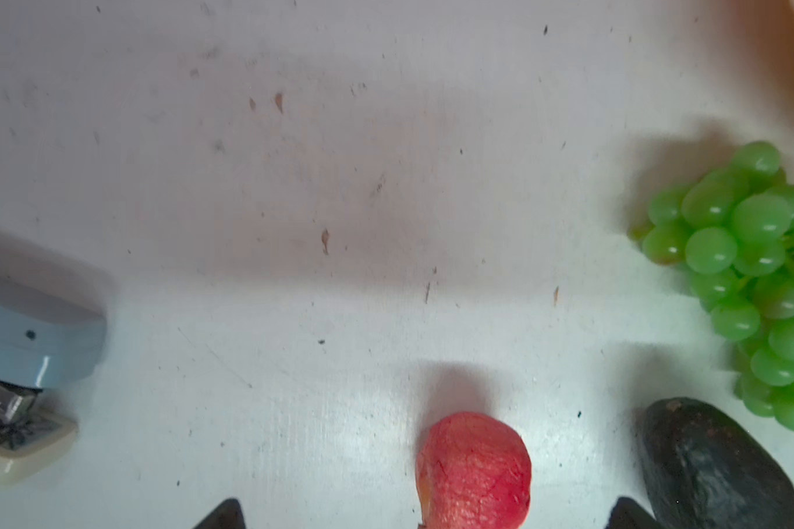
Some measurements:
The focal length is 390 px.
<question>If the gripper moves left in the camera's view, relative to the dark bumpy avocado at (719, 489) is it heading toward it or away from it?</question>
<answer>Away from it.</answer>
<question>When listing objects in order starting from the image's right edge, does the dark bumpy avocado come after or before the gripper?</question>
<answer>Before.</answer>
